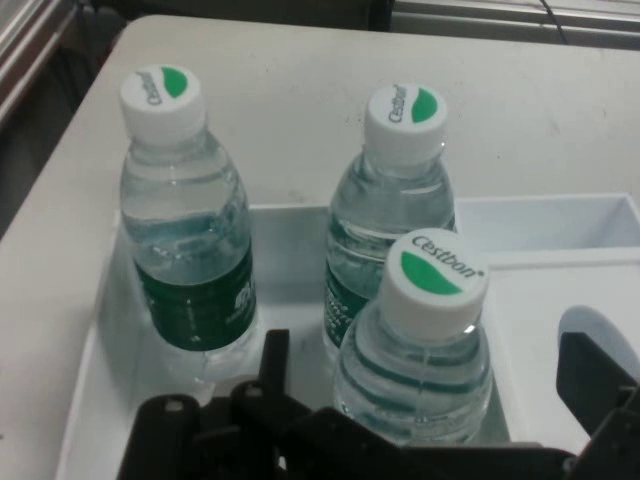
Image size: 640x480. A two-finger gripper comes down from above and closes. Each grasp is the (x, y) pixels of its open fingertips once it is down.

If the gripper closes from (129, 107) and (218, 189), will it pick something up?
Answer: Yes

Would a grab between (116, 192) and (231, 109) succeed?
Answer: Yes

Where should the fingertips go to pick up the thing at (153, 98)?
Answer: [[108, 192], [247, 118]]

